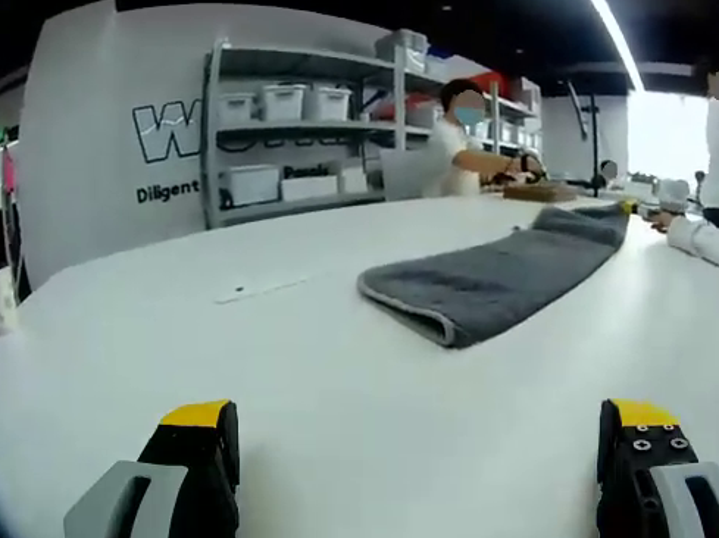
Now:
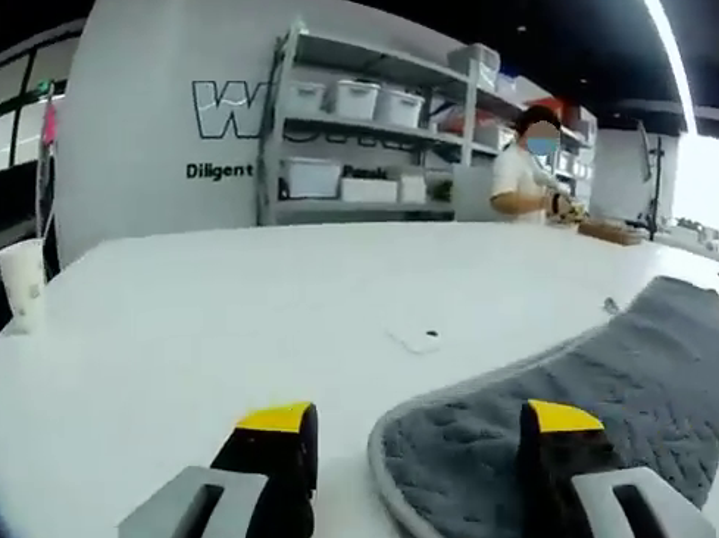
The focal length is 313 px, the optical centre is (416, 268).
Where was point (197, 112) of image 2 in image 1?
[140, 137]
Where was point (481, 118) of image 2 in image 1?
[416, 101]
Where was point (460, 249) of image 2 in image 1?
[345, 225]
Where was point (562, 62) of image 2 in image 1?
[495, 36]
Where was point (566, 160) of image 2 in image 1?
[510, 132]
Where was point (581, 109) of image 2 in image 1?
[522, 80]
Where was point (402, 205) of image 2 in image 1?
[343, 197]
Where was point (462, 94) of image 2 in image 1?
[391, 81]
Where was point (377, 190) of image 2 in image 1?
[317, 186]
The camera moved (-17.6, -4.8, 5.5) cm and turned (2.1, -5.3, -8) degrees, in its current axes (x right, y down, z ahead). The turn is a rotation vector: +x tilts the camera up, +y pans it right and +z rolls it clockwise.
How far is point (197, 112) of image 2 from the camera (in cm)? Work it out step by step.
In image 1: (140, 137)
Lens distortion: too large to triangulate
Estimated depth ~ 162.6 cm
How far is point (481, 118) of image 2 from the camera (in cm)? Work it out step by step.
In image 1: (416, 101)
Lens distortion: too large to triangulate
Estimated depth ~ 316.4 cm
